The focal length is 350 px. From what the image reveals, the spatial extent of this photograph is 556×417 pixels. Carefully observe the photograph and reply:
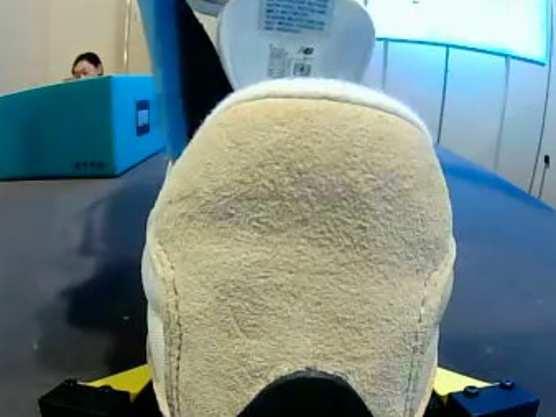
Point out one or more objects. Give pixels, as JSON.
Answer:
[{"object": "tongue", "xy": [295, 36]}]

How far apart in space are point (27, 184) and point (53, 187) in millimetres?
72

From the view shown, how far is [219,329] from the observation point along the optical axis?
0.072 metres

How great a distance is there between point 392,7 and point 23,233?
1875mm

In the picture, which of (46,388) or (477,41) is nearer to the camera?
(46,388)

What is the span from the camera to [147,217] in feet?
1.035

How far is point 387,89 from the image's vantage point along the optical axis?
2.070 meters

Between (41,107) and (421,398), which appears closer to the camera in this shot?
(421,398)

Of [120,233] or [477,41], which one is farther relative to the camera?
[477,41]

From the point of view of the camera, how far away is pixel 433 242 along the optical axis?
0.252 ft

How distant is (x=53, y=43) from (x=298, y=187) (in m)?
2.786

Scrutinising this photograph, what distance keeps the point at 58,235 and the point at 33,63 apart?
2449 millimetres

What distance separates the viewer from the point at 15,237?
0.260 m

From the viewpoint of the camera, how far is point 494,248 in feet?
0.893

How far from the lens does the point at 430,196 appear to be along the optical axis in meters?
0.077

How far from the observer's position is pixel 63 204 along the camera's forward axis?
34.2 cm

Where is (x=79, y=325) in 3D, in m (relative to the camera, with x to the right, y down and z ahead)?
(-0.111, 0.063, 0.163)

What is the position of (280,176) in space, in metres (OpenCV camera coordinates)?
(0.000, -0.007, 0.073)
